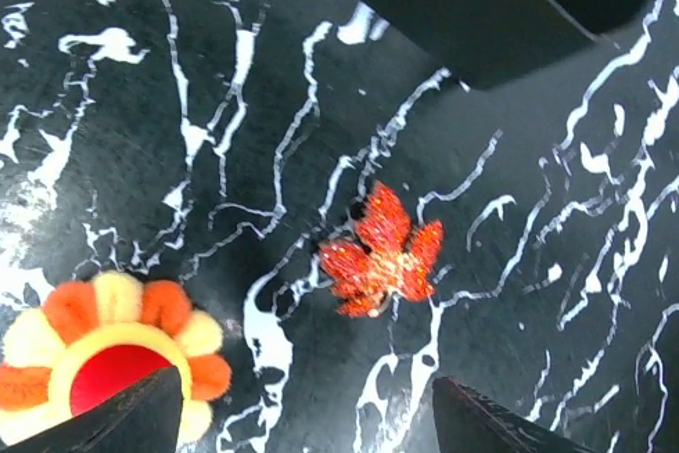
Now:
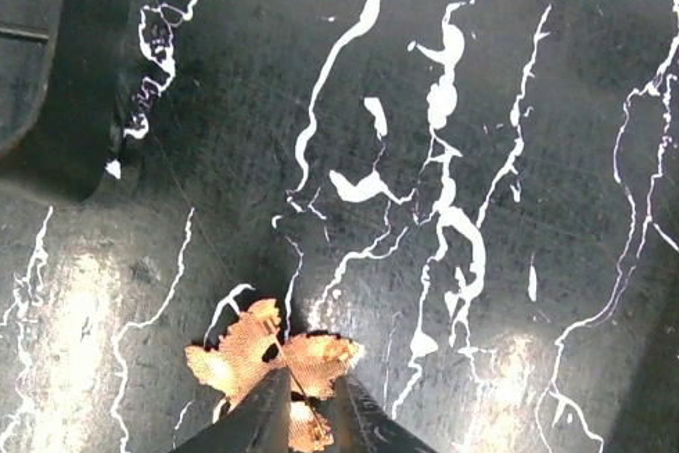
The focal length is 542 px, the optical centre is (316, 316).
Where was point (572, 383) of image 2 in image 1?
[664, 345]
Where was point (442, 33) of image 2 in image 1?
[669, 84]
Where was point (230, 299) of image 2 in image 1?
[499, 204]
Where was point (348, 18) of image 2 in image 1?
[624, 50]
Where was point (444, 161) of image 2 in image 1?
[643, 166]
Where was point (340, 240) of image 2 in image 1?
[572, 191]
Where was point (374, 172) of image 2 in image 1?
[605, 155]
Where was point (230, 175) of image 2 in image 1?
[528, 119]
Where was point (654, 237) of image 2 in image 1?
out of view
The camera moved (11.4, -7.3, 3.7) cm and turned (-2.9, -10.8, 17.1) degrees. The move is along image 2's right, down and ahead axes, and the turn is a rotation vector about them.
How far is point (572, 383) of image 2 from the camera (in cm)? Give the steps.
Same point in image 1: (664, 345)
Lens distortion: small
With the camera's turn undone = (664, 345) rotated by (2.9, 10.8, -17.1) degrees = (818, 183)
Disparity in x = 818 - 572 = 246 px
Pixels from centre = 818 - 316 = 502 px
Depth = (focal length * move right - pixels from centre * move ahead) / disparity = (542 * 11.4 - 502 * 3.7) / 246 = (6178.8 - 1857.4) / 246 = 4321.4 / 246 = 17.6 cm
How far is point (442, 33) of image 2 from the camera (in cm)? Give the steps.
Same point in image 1: (669, 84)
Lens distortion: small
With the camera's turn undone = (669, 84) rotated by (2.9, 10.8, -17.1) degrees = (739, -115)
Disparity in x = 739 - 442 = 297 px
Pixels from centre = 739 - 316 = 423 px
Depth = (focal length * move right - pixels from centre * move ahead) / disparity = (542 * 11.4 - 423 * 3.7) / 297 = (6178.8 - 1565.1) / 297 = 4613.7 / 297 = 15.5 cm
